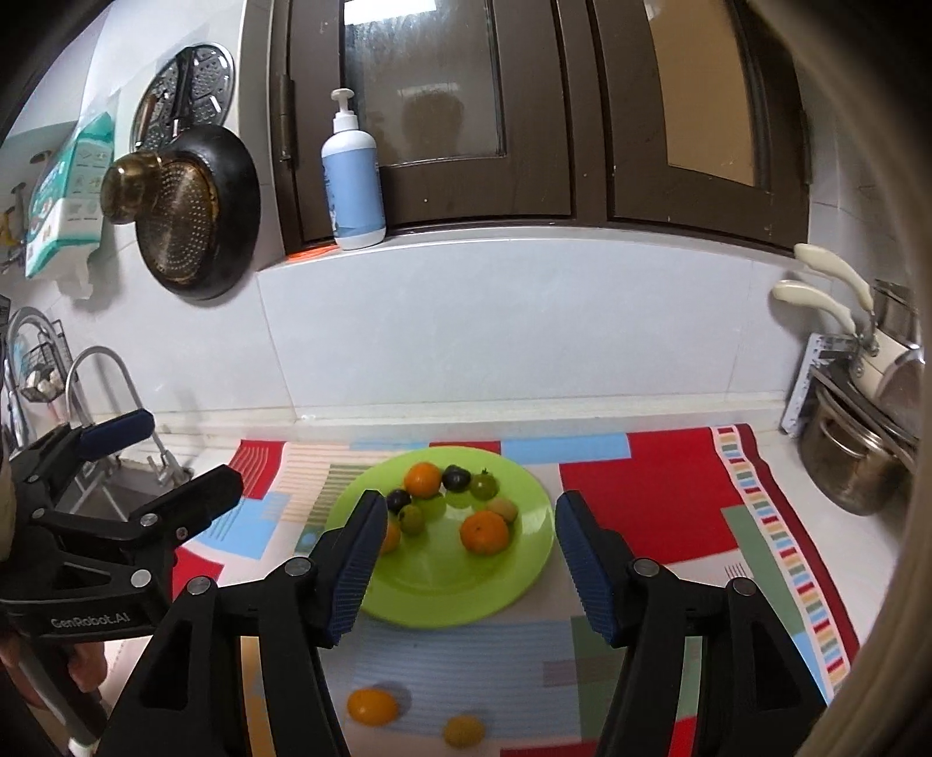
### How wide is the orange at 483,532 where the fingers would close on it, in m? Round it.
Just about 0.04 m.

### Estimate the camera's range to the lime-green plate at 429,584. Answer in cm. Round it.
I'd say 28 cm.

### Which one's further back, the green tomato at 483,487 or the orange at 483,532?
My answer is the green tomato.

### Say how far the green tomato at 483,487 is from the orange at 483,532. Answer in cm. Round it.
Straight line: 7 cm.

